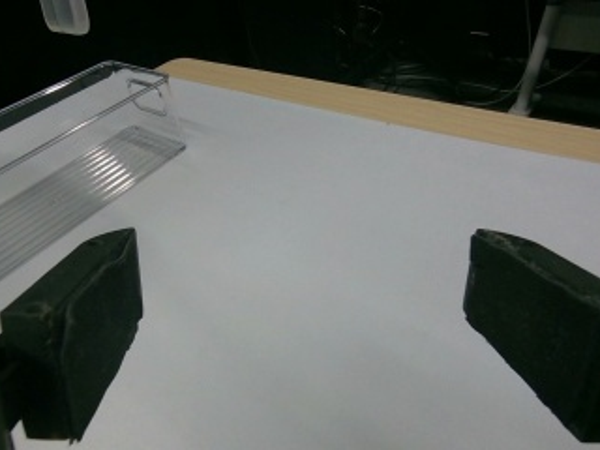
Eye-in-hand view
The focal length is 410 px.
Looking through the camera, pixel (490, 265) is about 9.0 cm away.
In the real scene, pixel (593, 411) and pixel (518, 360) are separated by 1.5 cm, point to point.
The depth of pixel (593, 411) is 6.9 cm.
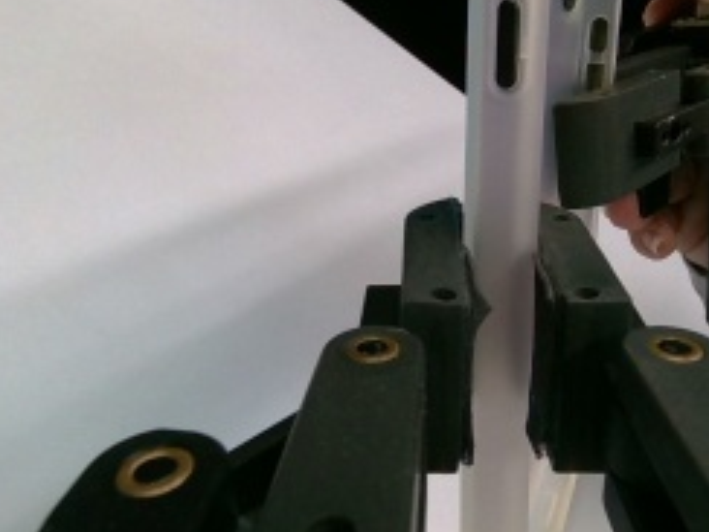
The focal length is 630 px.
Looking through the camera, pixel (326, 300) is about 28.0 cm away.
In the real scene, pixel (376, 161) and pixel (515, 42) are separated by 30.2 cm, point to point.
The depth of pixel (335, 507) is 5.5 cm.
